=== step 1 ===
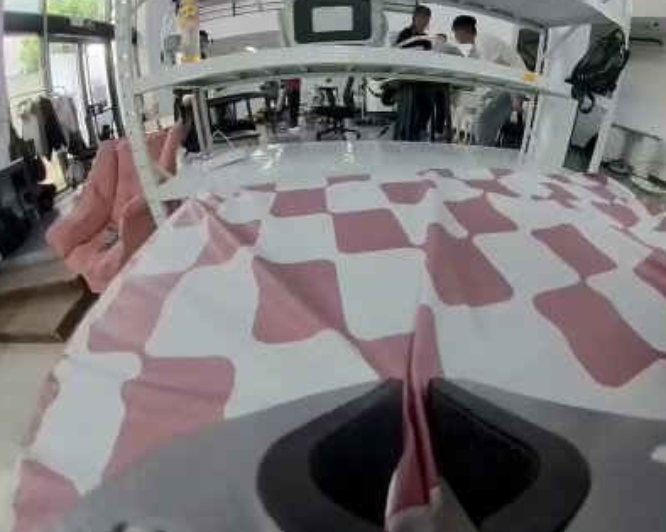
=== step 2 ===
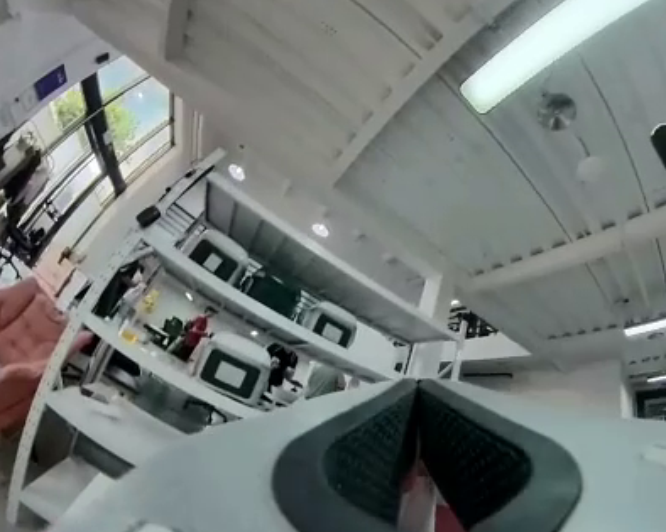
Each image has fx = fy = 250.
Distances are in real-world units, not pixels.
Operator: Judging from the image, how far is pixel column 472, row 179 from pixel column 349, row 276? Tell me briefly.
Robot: I'd say 50.1 inches.
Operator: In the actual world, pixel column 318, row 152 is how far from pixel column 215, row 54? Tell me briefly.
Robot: Best guess: 51.7 inches.
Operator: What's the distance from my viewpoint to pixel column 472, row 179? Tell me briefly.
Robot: Pixel column 472, row 179 sits about 69.5 inches away.
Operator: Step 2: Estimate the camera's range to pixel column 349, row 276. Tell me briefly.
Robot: About 61.0 inches.
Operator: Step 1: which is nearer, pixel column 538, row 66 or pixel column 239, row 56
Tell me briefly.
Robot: It looks like pixel column 239, row 56 is nearer.
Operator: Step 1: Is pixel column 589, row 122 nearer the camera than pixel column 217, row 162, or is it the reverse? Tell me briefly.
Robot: Pixel column 217, row 162 sits closer.
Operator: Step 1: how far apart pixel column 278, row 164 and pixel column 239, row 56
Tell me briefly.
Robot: Estimated: 16.1 inches.
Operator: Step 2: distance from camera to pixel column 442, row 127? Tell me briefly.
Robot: Roughly 61.5 inches from the viewpoint.
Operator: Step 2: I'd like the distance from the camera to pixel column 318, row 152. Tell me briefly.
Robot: About 91.2 inches.
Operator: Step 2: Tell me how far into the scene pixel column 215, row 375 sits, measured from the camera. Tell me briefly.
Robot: 43.6 inches from the camera.
